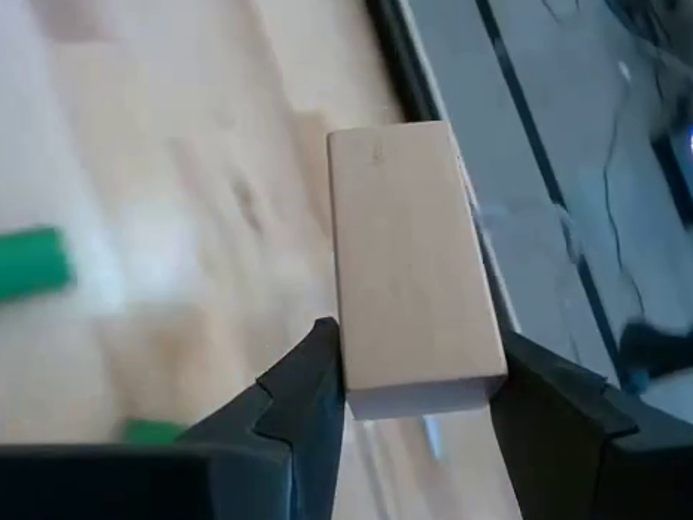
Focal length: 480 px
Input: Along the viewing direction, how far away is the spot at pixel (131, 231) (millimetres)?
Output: About 272 millimetres.
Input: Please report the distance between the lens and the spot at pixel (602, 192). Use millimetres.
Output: About 2042 millimetres.
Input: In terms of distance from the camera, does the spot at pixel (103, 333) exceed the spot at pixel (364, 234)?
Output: Yes.
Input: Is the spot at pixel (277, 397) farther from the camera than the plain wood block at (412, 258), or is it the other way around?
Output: The plain wood block at (412, 258).
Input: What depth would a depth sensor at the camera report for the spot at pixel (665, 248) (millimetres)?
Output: About 2194 millimetres.
